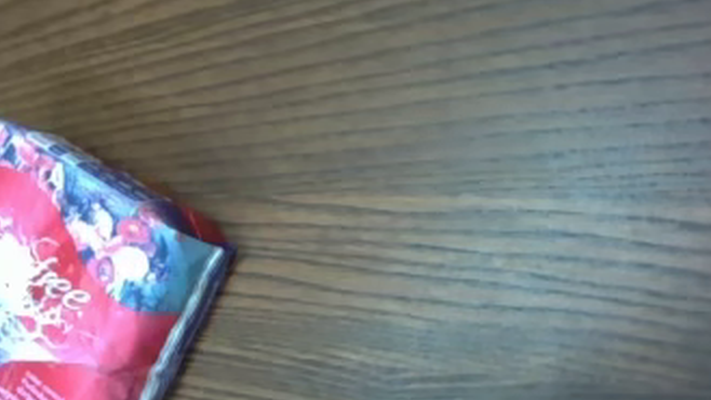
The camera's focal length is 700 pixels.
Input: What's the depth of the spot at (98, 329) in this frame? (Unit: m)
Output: 0.275m
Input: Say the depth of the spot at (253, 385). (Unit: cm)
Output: 31.3cm
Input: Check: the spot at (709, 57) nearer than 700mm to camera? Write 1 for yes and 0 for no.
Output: 1
